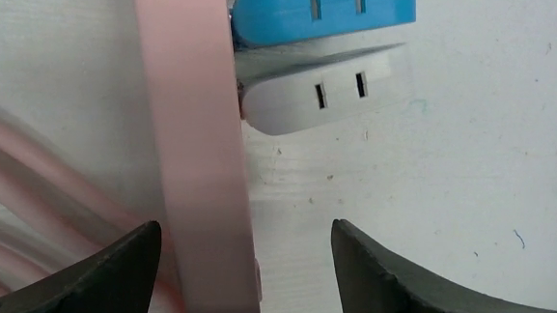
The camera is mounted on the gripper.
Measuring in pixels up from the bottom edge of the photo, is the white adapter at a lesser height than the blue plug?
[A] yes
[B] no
A
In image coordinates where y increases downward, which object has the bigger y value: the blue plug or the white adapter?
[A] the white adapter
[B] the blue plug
A
